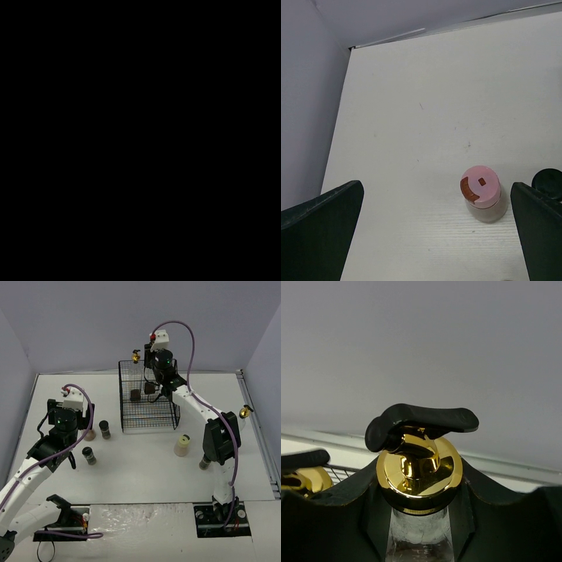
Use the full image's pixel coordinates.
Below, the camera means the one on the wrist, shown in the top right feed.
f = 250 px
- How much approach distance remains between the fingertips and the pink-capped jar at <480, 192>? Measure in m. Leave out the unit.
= 0.073
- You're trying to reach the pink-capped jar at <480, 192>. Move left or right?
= right
